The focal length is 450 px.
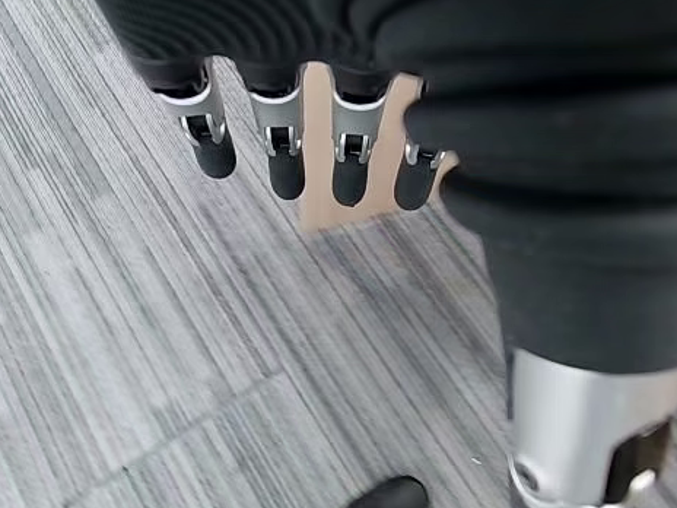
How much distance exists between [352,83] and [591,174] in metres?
0.087

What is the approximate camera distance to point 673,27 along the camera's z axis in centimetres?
4.6

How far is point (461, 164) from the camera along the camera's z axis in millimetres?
69

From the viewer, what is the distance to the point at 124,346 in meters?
0.571

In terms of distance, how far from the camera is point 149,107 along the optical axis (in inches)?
28.08

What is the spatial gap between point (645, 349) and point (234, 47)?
0.081 m

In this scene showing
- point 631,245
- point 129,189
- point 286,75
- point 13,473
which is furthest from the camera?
point 129,189

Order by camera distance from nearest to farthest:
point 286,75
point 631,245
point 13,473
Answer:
point 631,245 < point 286,75 < point 13,473

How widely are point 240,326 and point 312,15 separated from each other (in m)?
0.547

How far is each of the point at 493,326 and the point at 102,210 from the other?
22.27 inches

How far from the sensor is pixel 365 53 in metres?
0.077

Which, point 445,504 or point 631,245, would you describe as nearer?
point 631,245

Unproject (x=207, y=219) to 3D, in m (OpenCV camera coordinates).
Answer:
(-0.187, -0.048, 0.646)

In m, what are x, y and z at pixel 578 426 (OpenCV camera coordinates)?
(0.039, 0.028, 0.074)

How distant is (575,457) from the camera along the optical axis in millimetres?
78

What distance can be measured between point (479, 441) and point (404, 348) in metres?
0.145

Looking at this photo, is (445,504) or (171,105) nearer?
(171,105)

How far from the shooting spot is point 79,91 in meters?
0.720

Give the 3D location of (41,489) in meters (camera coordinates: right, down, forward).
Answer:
(-0.356, 0.282, 0.501)

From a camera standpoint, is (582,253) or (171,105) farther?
(171,105)

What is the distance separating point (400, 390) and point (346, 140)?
18.26 inches

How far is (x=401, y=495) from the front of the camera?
20.30 inches

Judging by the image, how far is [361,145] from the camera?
0.165m
